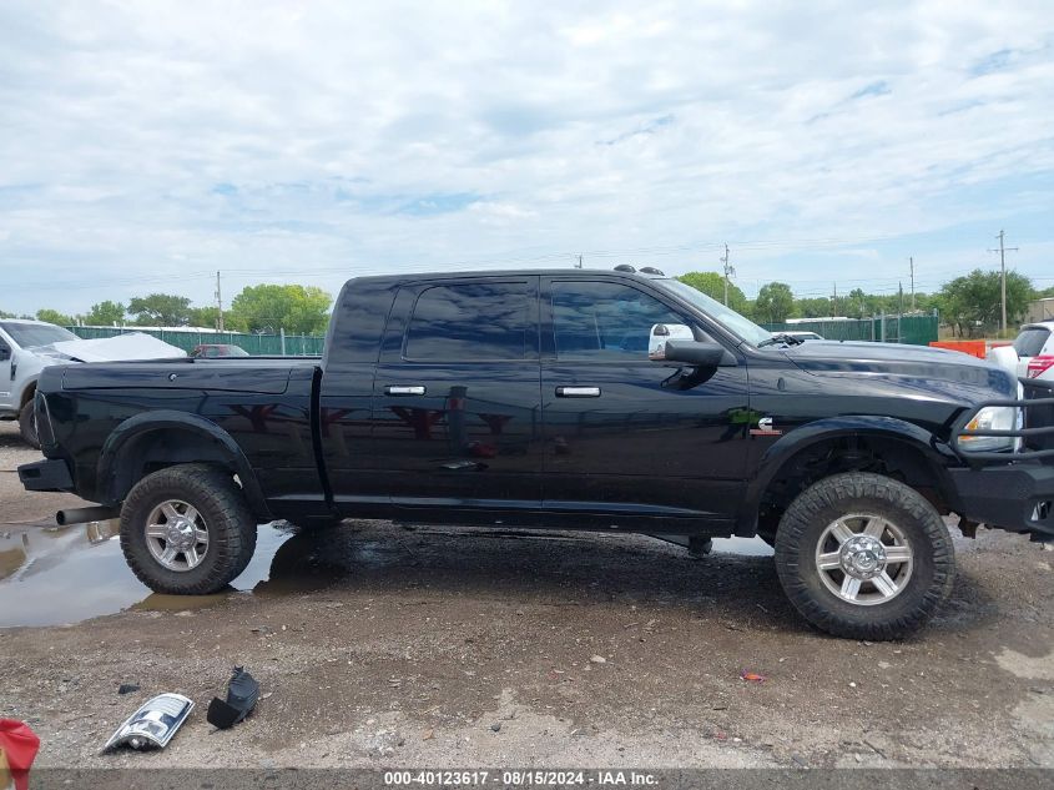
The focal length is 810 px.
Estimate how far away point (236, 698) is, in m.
3.361
